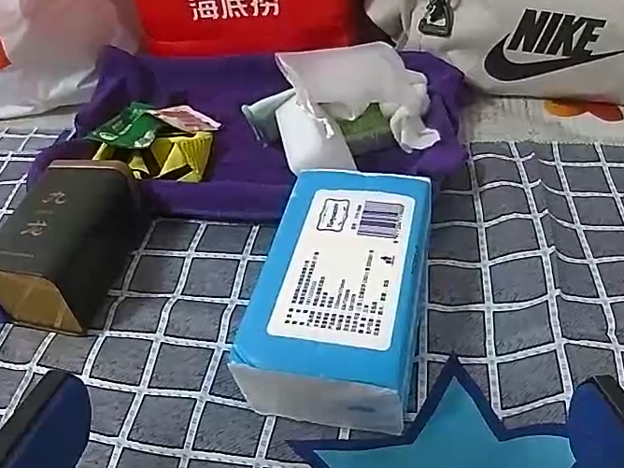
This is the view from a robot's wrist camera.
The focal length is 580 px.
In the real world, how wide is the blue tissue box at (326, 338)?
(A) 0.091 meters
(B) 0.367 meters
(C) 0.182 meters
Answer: (A)
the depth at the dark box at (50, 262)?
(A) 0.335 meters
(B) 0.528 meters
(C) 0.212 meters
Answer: (A)
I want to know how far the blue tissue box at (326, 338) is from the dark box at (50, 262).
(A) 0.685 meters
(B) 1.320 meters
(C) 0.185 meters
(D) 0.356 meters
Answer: (C)
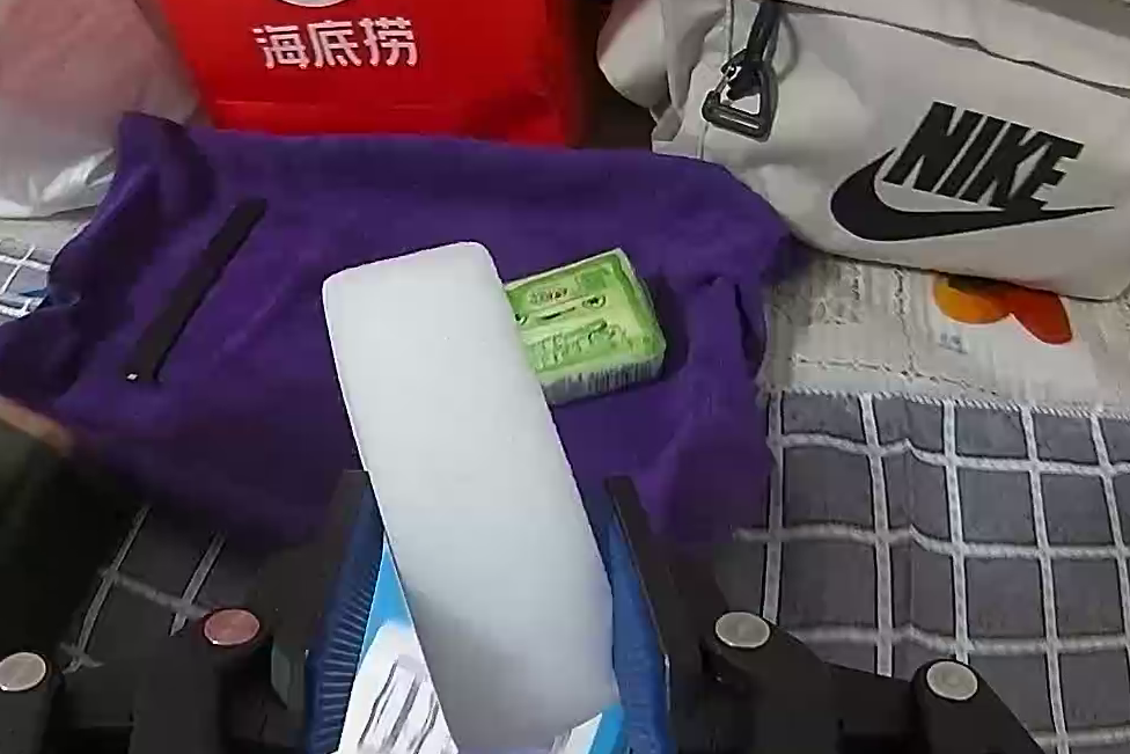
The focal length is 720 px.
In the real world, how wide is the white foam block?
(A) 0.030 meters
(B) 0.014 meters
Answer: (A)
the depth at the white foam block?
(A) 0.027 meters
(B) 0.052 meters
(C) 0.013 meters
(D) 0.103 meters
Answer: (D)
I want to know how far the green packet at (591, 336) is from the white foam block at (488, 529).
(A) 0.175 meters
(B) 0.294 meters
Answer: (A)
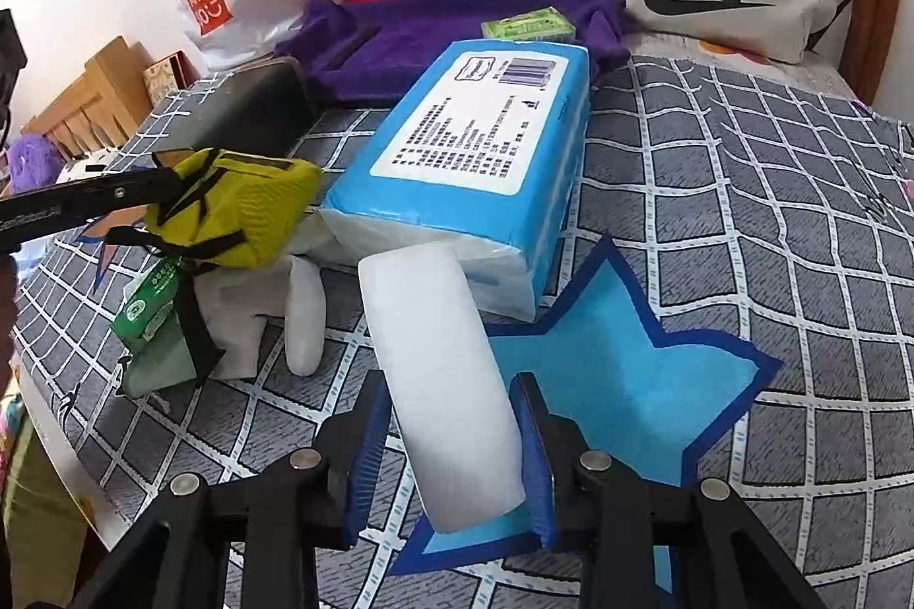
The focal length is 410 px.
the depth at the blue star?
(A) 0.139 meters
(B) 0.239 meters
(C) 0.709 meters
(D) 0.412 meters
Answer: (A)
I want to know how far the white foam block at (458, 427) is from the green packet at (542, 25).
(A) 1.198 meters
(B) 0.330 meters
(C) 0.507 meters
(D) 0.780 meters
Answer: (B)
